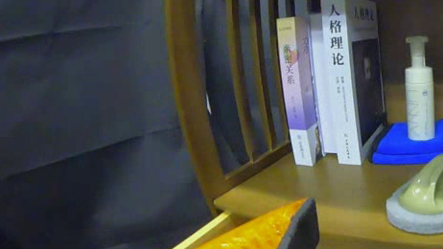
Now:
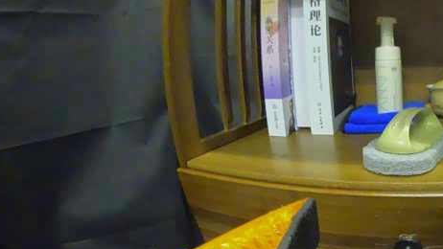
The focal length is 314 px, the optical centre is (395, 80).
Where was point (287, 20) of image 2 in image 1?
[307, 45]
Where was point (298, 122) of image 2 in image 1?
[325, 149]
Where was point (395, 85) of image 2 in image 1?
[426, 109]
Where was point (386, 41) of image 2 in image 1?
[417, 62]
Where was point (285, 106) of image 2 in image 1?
[310, 135]
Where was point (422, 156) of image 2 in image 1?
out of view
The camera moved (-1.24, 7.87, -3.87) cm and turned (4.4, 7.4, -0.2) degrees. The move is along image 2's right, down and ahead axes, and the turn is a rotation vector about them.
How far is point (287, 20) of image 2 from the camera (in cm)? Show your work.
In image 1: (307, 45)
Lens distortion: too large to triangulate
Depth: about 45.7 cm
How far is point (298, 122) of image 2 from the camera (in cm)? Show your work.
In image 1: (325, 149)
Lens distortion: too large to triangulate
Depth: about 47.5 cm
